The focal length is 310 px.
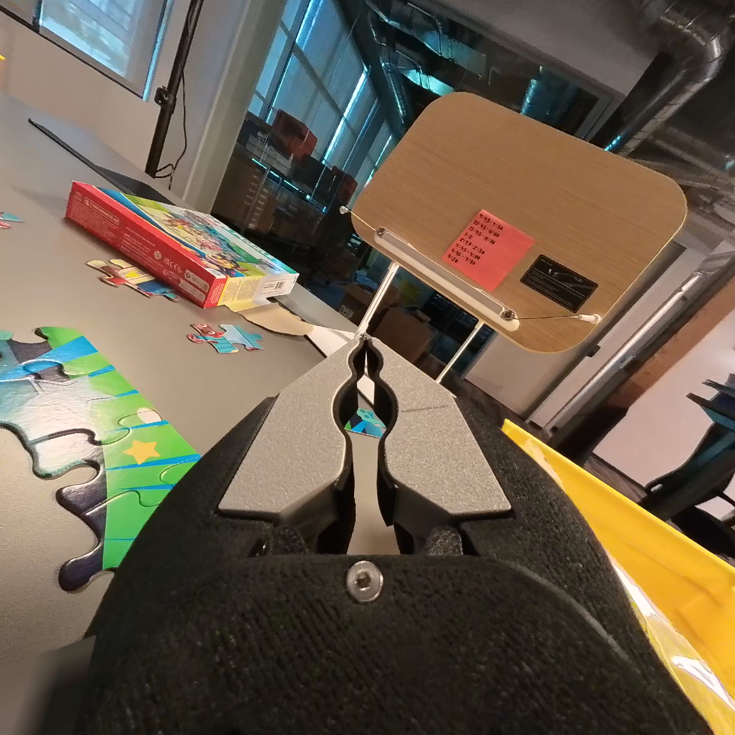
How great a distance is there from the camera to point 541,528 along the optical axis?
0.061m

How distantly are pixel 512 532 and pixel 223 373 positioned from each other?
0.826 ft

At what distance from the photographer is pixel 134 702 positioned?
0.039 metres

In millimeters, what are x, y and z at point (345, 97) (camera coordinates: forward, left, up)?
(4441, 311, 3895)

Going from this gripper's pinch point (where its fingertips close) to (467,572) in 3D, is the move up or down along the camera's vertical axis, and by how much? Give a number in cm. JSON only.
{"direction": "down", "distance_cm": 4.8}

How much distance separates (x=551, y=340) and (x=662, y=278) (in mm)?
4131

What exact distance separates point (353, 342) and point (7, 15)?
11.323 ft

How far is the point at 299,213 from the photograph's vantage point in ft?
13.865

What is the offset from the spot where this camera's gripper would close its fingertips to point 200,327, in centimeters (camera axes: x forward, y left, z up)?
(14.4, 16.0, 2.5)

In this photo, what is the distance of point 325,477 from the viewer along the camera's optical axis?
7.1 centimetres

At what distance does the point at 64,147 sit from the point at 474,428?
787mm

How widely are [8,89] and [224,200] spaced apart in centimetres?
164.4

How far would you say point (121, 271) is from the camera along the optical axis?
0.986ft

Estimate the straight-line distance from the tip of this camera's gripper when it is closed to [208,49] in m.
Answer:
3.864

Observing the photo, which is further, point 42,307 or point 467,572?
point 42,307

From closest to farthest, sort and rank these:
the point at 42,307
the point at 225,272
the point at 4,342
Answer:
the point at 4,342
the point at 42,307
the point at 225,272

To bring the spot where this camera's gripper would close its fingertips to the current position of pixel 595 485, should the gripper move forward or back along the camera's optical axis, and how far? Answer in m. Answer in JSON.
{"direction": "forward", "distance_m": 0.072}

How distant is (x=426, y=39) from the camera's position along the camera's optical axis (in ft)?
10.057

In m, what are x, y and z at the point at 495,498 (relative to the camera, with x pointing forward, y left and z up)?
(0.067, -0.028, -0.028)

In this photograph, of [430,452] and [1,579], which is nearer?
[430,452]

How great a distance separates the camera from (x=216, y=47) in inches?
101.93

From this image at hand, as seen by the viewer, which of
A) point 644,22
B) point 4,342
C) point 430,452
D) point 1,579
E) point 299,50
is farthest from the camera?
point 299,50

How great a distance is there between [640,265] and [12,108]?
999 millimetres

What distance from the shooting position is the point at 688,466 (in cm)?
184.2

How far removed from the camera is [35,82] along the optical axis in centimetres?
207.0

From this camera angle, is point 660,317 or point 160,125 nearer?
point 160,125

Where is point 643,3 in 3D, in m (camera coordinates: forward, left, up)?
(1.783, -1.595, 2.104)
